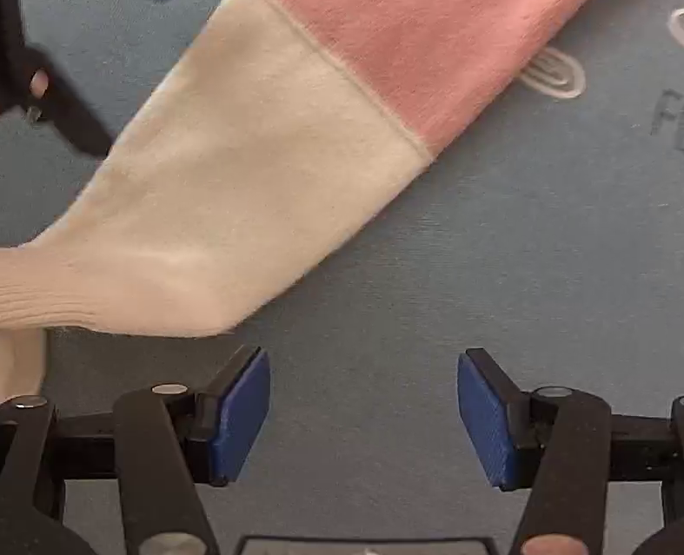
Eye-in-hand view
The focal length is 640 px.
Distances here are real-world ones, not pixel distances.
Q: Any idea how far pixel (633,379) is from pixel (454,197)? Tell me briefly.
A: My estimate is 0.126 metres.
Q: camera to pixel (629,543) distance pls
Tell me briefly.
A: The camera is 0.277 metres from pixel (629,543).
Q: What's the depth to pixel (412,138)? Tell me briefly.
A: It's 0.292 metres away.
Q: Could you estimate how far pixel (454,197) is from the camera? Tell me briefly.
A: Estimated at 0.296 metres.
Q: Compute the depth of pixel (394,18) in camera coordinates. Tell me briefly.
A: Maybe 0.292 metres.
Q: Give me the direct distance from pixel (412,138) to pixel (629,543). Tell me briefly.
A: That's roughly 0.223 metres.
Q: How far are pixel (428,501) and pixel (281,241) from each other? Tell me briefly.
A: Roughly 0.137 metres in a straight line.
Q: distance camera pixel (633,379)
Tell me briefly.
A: Around 0.293 metres.
